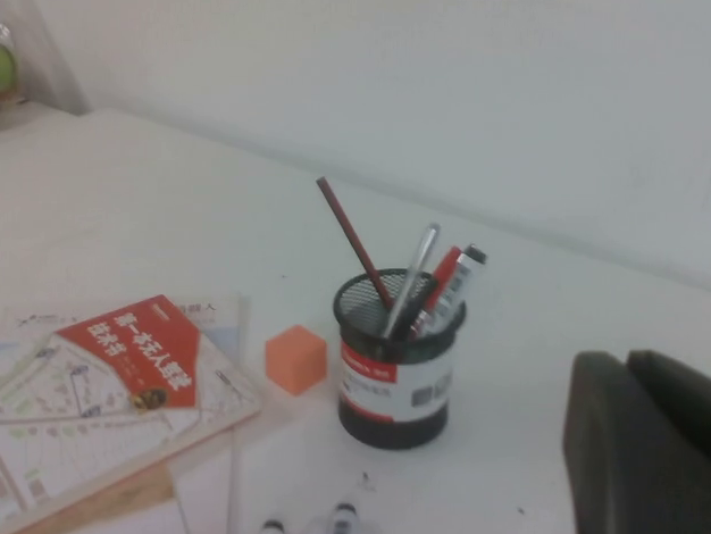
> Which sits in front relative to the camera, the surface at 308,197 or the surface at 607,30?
surface at 607,30
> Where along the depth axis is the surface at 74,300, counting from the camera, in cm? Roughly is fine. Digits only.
68
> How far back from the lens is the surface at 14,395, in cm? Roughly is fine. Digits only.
54
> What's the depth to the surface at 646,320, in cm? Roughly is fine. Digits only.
66
